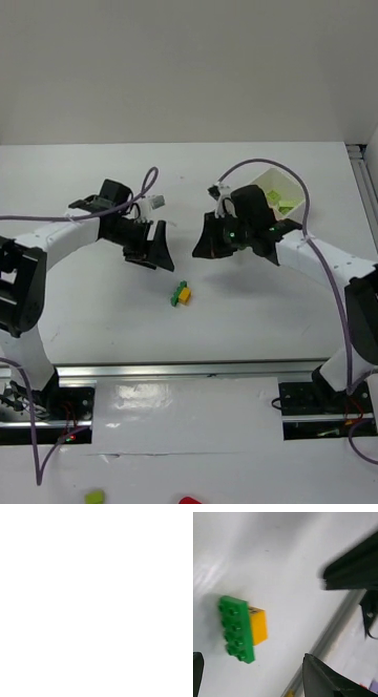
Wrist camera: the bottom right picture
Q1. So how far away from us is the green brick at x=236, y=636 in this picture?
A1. 8.7 inches

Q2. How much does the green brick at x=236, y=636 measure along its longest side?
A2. 2.5 inches

